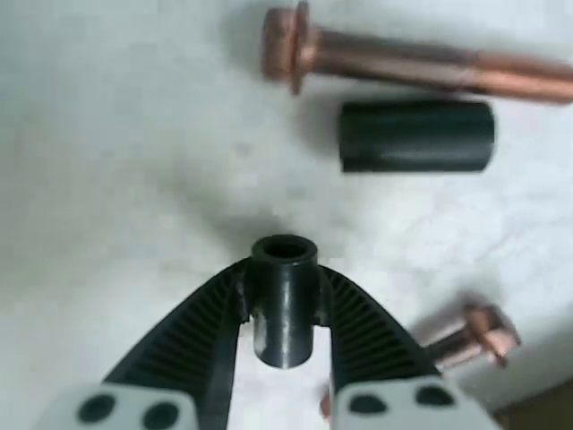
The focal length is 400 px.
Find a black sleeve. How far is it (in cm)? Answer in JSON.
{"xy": [285, 313], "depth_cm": 11.1}
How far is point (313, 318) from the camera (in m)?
0.117
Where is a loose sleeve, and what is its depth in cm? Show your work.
Pixel: (416, 134)
Opposite edges: (337, 136), (495, 136)
Size in pixels = 495 − 337 = 158 px
Actual size ≈ 3.6 cm
Distance = focal length × actual size / size in pixels = 400 × 3.6 / 158 = 9.1 cm
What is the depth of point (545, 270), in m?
0.123
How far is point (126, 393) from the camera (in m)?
0.076
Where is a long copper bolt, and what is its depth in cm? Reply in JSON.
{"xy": [412, 63], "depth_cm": 9.2}
